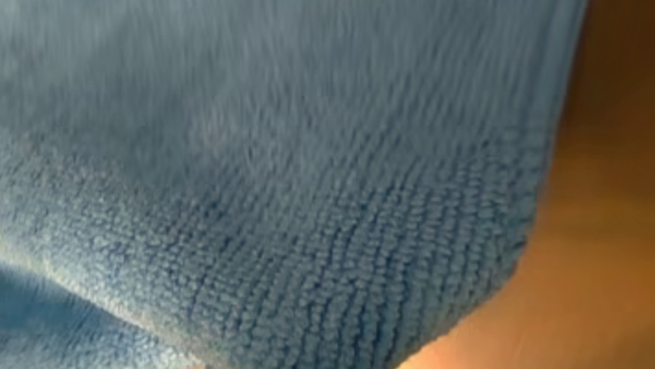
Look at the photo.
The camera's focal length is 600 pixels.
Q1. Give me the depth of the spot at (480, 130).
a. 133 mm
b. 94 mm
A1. a. 133 mm

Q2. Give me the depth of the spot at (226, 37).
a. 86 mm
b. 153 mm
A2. b. 153 mm

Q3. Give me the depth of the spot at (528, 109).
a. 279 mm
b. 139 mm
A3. b. 139 mm

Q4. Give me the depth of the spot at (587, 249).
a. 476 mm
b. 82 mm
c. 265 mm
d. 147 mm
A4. d. 147 mm

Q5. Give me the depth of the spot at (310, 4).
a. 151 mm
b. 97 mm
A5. a. 151 mm

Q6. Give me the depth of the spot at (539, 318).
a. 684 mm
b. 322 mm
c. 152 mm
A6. c. 152 mm

